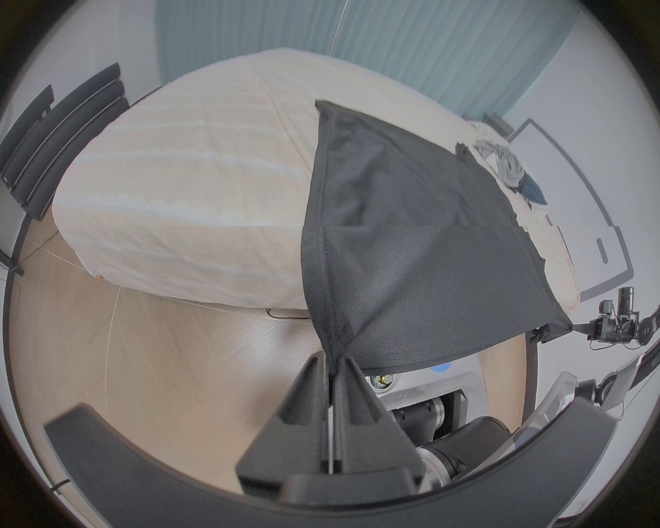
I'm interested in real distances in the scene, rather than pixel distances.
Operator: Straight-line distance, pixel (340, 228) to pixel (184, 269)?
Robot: Approximately 0.182 m.
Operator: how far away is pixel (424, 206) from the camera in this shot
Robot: Approximately 0.223 m.
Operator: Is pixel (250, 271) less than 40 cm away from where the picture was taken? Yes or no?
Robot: Yes.
